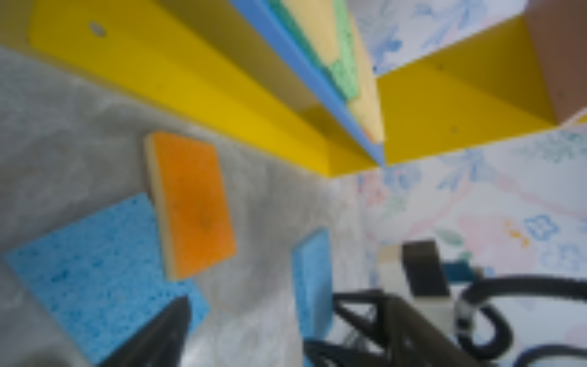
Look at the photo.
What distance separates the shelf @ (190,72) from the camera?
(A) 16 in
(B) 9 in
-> B
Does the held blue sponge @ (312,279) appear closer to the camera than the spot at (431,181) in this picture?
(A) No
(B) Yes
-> B
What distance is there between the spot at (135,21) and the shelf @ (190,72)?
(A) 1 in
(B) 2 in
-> B
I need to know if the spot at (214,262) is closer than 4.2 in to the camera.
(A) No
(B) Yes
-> A
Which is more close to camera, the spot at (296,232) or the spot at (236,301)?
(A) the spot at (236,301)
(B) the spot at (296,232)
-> A
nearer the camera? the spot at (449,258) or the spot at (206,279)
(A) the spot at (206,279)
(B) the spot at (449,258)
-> A
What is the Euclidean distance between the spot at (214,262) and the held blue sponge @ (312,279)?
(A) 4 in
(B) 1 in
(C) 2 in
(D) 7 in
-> A
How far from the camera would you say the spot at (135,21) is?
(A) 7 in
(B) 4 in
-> A
